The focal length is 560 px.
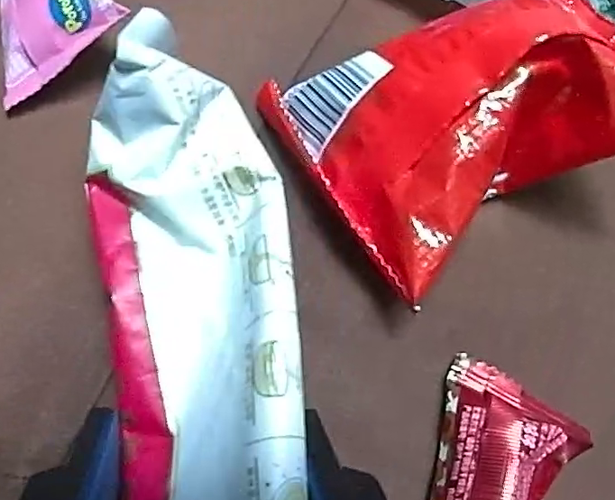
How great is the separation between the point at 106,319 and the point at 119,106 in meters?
0.05

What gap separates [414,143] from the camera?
0.437 ft

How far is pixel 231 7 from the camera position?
17.9cm

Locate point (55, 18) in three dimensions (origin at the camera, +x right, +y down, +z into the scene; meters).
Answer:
(-0.076, -0.074, 0.150)

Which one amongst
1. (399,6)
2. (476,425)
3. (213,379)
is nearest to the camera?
(213,379)

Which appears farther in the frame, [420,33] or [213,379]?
[420,33]

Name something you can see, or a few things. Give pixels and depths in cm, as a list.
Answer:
- long white-and-red bag [217, 310]: 10.2 cm

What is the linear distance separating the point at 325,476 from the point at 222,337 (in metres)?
0.03

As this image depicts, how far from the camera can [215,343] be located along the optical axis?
0.328 feet

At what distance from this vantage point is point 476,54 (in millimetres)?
131

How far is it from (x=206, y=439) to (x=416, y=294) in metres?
0.06

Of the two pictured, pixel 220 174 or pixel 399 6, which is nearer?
pixel 220 174

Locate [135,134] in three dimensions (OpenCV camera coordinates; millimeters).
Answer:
(-37, -25, 115)

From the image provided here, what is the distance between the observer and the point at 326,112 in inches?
5.82

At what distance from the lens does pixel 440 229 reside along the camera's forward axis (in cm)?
13.1

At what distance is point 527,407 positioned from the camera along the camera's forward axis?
130 millimetres

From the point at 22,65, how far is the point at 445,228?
13.5cm

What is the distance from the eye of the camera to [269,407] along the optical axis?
0.09m
